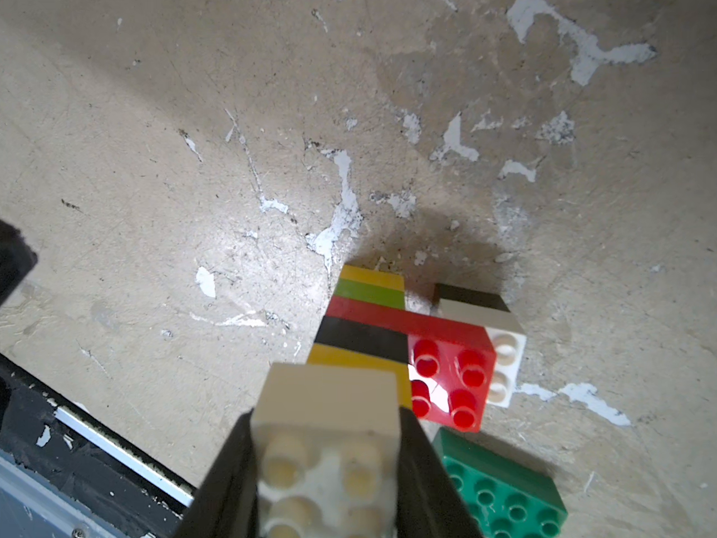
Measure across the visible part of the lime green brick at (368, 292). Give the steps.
True size ≈ 3.0 cm
Edge pixels: (336, 286), (403, 300)
Size in pixels = √((403 − 336)² + (300 − 286)²) = 68 px
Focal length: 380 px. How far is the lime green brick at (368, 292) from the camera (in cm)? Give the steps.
Depth = focal length × true size / size in pixels = 380 × 3.0 / 68 = 16.8 cm
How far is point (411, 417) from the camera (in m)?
0.089
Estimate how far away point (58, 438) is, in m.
0.260
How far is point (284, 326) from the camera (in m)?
0.212
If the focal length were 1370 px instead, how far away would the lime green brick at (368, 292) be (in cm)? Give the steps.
Depth = focal length × true size / size in pixels = 1370 × 3.0 / 68 = 60.4 cm
